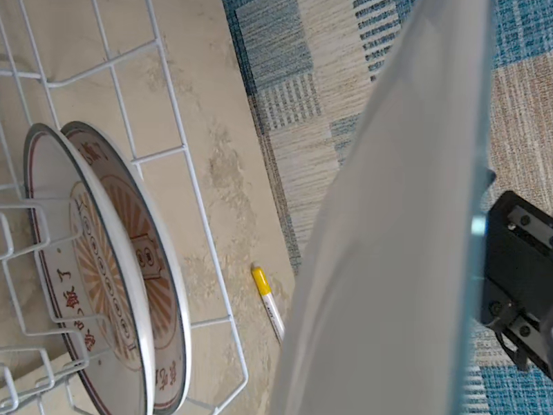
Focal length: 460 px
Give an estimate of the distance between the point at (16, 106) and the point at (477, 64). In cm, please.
Just about 41.7 cm.
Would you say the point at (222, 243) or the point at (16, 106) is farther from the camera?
I'd go with the point at (222, 243).
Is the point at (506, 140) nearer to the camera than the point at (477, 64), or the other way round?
The nearer one is the point at (477, 64).
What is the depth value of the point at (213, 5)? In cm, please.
About 69.6 cm.
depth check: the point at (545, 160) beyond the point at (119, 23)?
Yes
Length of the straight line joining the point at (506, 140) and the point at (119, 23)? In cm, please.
Just about 51.2 cm.
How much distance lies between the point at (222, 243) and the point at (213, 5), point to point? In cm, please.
Somewhere around 33.5 cm.
